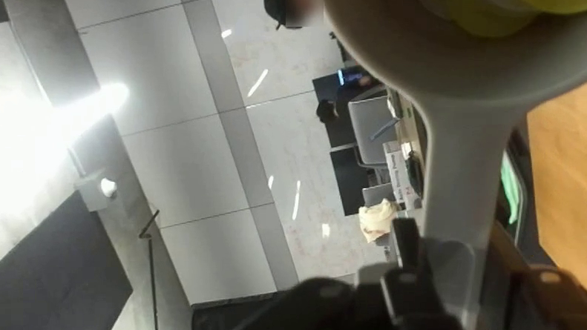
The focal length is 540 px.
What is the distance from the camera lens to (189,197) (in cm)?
618.7

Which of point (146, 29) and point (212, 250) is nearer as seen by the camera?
point (146, 29)

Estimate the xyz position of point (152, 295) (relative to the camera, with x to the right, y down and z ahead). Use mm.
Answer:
(-1459, 1369, 5791)

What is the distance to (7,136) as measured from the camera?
415.0 centimetres

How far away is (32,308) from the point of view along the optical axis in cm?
390.8

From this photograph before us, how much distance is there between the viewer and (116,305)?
195.84 inches

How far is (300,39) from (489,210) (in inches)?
233.24

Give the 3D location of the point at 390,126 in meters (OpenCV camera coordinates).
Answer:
(0.622, -0.246, 3.448)

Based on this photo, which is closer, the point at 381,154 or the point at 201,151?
the point at 381,154

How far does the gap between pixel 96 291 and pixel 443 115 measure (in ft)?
16.422

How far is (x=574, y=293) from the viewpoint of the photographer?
0.117m

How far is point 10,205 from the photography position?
400.6 centimetres

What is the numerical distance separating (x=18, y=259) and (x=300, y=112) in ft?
10.368

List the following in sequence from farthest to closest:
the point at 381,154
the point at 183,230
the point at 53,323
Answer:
the point at 183,230, the point at 53,323, the point at 381,154

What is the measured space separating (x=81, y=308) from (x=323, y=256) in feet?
9.236

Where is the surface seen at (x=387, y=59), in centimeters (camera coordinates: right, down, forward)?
(2.3, -2.5, 13.1)

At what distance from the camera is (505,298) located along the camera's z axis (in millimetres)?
132

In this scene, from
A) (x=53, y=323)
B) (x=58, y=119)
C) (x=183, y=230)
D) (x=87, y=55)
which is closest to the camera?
(x=53, y=323)

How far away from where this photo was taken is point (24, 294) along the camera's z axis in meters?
3.876

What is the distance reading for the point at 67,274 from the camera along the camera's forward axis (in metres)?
4.398

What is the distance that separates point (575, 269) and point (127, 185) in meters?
5.516

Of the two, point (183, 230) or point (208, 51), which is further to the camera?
point (183, 230)

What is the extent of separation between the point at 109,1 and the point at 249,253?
301.4 centimetres
